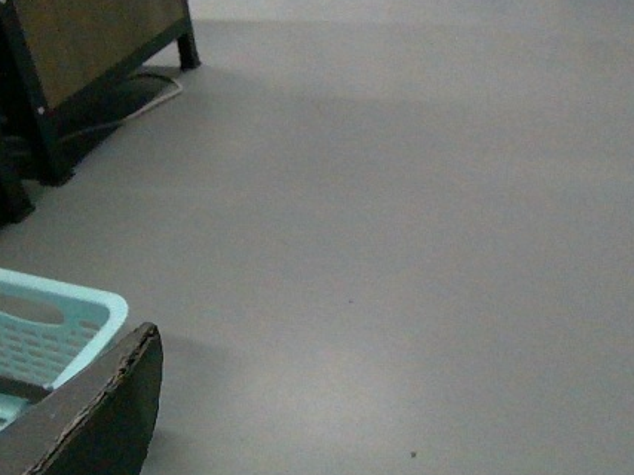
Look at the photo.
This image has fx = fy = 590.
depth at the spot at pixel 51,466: 72mm
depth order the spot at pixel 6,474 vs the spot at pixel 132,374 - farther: the spot at pixel 132,374
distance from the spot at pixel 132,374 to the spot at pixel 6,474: 23mm
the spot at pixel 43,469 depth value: 71mm
